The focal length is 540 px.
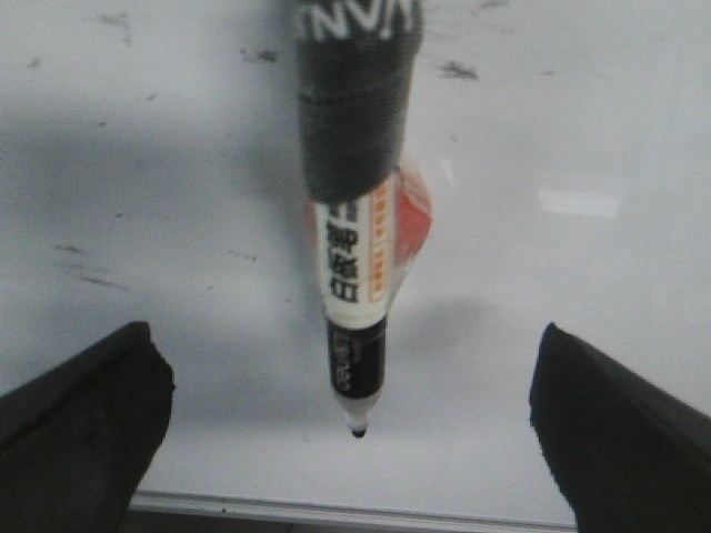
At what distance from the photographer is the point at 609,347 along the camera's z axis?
0.534ft

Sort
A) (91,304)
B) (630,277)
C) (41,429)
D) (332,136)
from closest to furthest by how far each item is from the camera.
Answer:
(41,429), (332,136), (630,277), (91,304)

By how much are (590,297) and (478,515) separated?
0.152 metres

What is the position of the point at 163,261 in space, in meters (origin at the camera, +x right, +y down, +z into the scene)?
(-0.054, 0.005, 0.152)

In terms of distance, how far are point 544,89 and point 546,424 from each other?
0.066 metres

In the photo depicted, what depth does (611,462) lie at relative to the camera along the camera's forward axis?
84 millimetres

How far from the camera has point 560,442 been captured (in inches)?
3.84

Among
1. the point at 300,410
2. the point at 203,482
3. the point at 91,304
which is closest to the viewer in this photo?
the point at 91,304

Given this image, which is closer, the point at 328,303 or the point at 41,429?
the point at 41,429

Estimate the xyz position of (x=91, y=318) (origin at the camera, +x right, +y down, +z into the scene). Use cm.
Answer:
(-8.4, 2.4, 17.4)

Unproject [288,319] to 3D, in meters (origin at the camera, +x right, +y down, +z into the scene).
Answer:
(-0.021, 0.024, 0.166)

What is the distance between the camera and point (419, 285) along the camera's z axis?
5.95 inches

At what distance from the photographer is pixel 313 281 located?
0.153 m

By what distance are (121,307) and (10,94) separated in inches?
2.79

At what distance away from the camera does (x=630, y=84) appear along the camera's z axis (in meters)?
0.110

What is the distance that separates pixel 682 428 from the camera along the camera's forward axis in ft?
0.242

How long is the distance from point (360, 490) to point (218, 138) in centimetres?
18.5

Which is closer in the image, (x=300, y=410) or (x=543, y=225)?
(x=543, y=225)

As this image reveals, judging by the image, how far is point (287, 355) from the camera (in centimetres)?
18.0

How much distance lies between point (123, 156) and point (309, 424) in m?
0.128

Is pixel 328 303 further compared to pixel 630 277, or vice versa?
pixel 630 277

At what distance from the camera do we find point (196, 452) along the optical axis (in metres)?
0.238

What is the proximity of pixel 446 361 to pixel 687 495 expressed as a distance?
10.6cm
